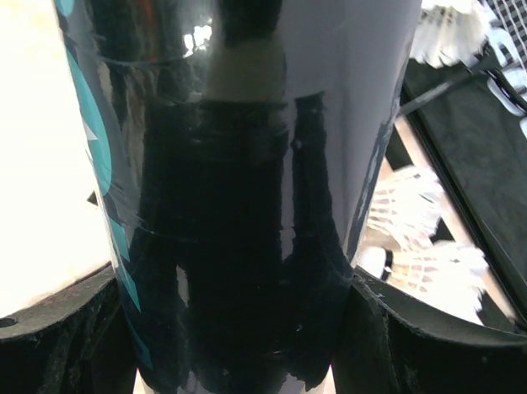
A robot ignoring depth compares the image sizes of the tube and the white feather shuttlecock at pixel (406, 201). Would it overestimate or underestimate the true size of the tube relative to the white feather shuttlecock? overestimate
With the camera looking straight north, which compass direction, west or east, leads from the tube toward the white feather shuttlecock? east
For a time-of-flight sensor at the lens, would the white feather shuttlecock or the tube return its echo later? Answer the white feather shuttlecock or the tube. the white feather shuttlecock
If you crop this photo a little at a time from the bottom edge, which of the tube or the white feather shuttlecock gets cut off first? the white feather shuttlecock
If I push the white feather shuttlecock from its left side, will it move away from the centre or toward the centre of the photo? away from the centre
